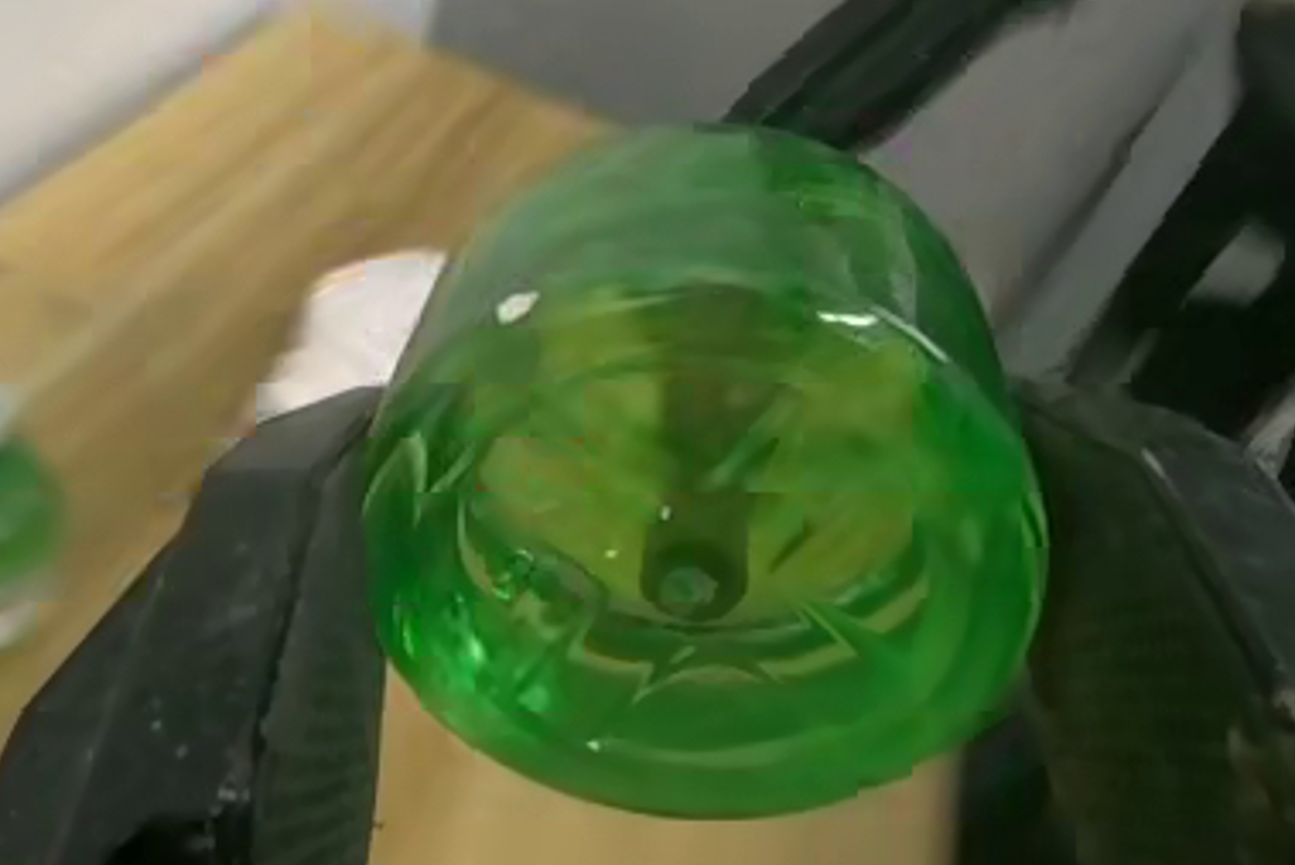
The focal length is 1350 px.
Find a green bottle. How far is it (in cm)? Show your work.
Pixel: (709, 535)
Edge pixels: (705, 128), (705, 815)
Size in the image = 815 - 128 = 687 px
Physical size ~ 5.1 cm
Depth = focal length * physical size / size in the image = 1350 * 5.1 / 687 = 10.0 cm
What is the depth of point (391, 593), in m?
0.092
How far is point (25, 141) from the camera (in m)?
0.425
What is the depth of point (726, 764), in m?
0.095
